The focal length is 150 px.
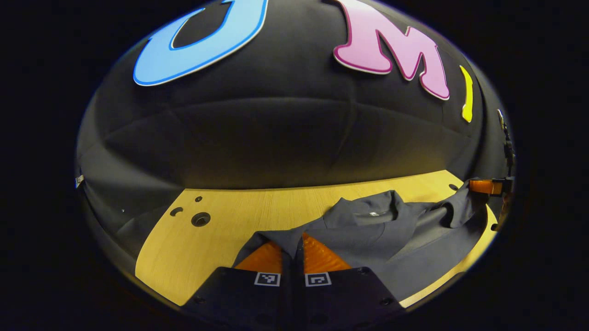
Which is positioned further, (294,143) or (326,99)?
(294,143)

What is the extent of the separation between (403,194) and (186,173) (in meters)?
0.604

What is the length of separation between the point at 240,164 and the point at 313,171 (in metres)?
0.166

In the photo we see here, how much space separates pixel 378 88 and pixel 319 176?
0.852 ft

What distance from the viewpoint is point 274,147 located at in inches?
10.98

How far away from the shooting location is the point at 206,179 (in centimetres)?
34.2

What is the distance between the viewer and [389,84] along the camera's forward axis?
187mm

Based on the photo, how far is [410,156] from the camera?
317mm

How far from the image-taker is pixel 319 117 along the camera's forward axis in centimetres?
23.8

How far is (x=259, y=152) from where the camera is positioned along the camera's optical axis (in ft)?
0.937

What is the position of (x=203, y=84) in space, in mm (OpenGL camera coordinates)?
(-146, 154, -166)

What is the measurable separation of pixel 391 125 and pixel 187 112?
40.3cm

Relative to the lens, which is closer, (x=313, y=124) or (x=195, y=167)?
(x=313, y=124)

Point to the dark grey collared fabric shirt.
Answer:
[368,232]

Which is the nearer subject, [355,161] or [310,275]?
[310,275]

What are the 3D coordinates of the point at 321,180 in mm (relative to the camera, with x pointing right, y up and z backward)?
(70, -34, -368)

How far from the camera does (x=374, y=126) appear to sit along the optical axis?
25.1 centimetres

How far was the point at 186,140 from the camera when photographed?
0.240 metres

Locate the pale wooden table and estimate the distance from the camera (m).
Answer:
(221, 230), 0.268 m
